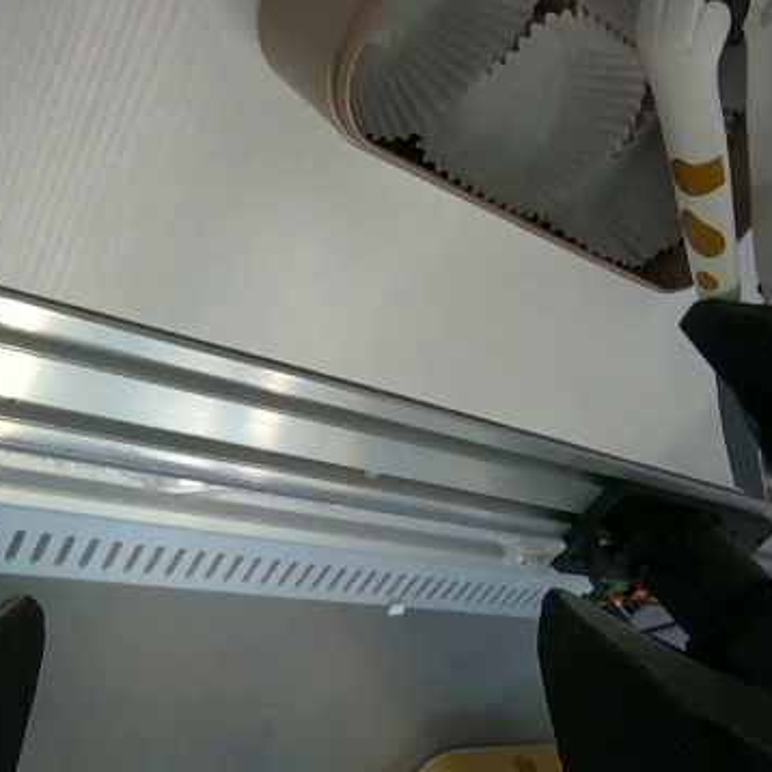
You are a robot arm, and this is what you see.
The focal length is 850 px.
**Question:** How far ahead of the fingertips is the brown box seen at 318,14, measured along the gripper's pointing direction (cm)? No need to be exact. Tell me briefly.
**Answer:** 15 centimetres or so.

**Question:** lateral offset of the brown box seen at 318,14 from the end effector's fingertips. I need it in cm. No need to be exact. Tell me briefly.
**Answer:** 1 centimetre to the right, more or less.

